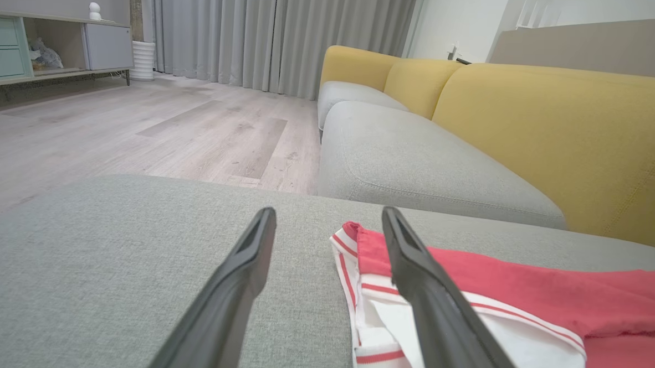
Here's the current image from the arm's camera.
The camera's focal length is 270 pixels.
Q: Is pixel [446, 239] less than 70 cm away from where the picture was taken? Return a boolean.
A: True
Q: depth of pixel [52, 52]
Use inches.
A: Around 68.9 in.
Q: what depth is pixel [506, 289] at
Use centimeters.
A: Around 21.7 cm.
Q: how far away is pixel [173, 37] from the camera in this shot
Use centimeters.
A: Around 313.6 cm.
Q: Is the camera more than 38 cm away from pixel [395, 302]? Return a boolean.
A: False
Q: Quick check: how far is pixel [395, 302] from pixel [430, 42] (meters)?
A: Around 2.884 m.
